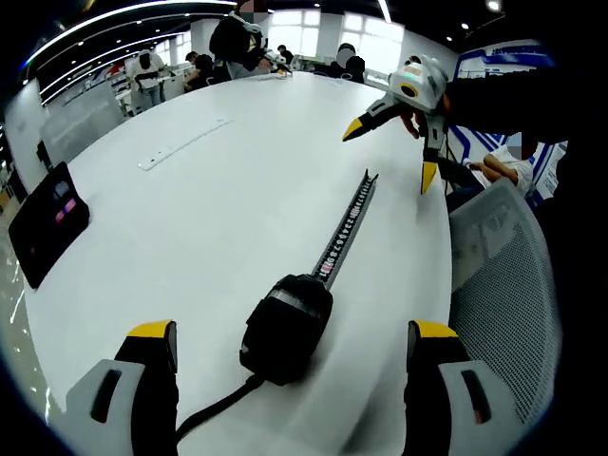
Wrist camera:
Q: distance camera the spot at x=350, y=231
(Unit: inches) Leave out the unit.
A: 9.9
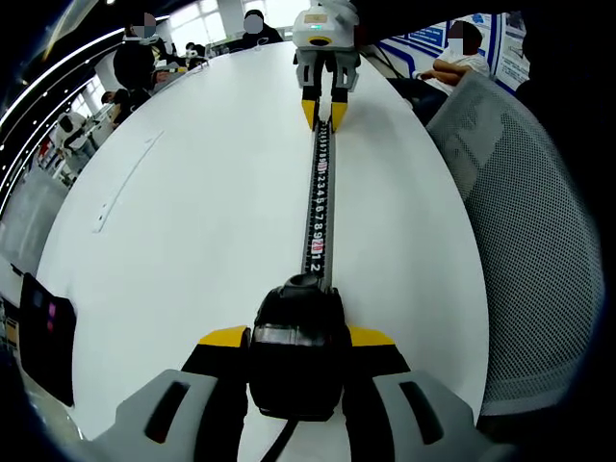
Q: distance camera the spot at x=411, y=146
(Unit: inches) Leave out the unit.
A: 9.9
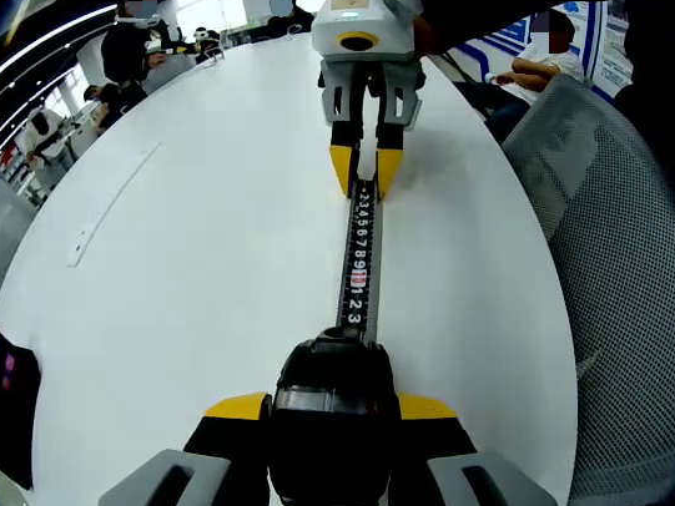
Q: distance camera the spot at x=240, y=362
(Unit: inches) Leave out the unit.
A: 6.4
